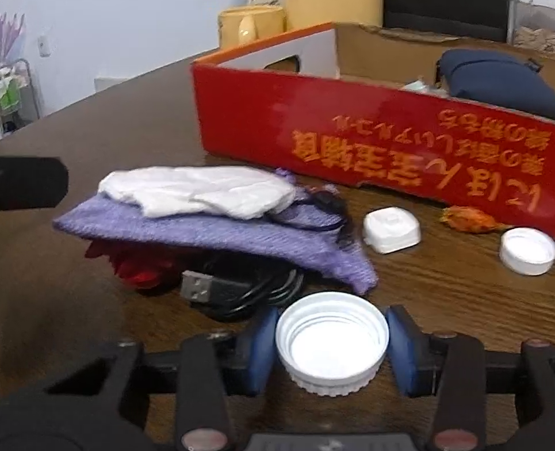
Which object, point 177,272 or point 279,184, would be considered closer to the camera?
point 177,272

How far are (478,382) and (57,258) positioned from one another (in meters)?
0.234

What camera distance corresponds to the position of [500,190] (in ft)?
0.680

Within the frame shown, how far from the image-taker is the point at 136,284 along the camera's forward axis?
191 millimetres

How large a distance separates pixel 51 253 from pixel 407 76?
37.7cm

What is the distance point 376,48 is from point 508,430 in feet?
1.328

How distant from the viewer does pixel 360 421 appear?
0.138 metres

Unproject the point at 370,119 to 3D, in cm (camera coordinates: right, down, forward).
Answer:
(5.1, -5.9, 23.0)

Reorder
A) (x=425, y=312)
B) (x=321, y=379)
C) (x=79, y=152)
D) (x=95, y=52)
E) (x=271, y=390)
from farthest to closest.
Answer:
(x=95, y=52), (x=79, y=152), (x=425, y=312), (x=271, y=390), (x=321, y=379)

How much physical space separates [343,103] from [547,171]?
0.119 m

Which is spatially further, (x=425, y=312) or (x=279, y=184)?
(x=279, y=184)

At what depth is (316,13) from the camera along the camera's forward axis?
51.5 cm

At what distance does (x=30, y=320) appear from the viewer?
190 mm

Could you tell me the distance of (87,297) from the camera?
202mm

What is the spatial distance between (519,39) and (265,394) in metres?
0.574

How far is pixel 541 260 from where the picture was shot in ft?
0.594

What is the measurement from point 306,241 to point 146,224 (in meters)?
0.069

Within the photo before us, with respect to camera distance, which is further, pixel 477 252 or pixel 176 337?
pixel 477 252

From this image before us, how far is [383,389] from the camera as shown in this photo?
14.4cm

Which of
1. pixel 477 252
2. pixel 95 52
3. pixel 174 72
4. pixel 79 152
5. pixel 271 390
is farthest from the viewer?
pixel 95 52

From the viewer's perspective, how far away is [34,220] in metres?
0.270

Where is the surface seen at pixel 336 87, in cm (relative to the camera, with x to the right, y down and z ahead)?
(3.2, -7.7, 23.0)

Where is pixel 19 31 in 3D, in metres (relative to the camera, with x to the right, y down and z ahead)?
(-1.153, -0.816, 1.475)
